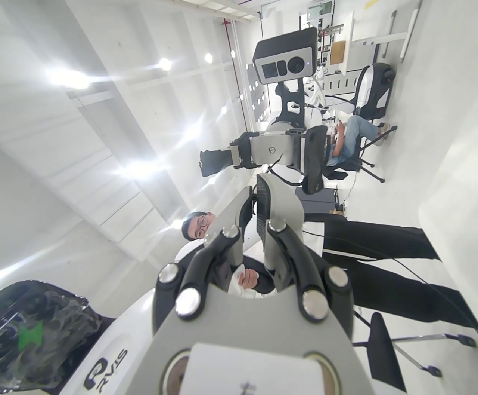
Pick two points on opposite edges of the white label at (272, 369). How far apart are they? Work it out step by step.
Real size ≈ 3.5 cm
Endpoints: (186, 369), (321, 369)
Size in pixels = 321 - 186 = 135 px
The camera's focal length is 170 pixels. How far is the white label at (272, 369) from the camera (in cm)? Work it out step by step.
Distance from the camera = focal length × real size / size in pixels = 170 × 3.5 / 135 = 4.4 cm
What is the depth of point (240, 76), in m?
5.35
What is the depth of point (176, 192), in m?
3.79
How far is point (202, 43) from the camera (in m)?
4.25
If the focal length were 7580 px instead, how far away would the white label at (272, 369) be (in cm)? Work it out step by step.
Distance from the camera = focal length × real size / size in pixels = 7580 × 3.5 / 135 = 196.5 cm
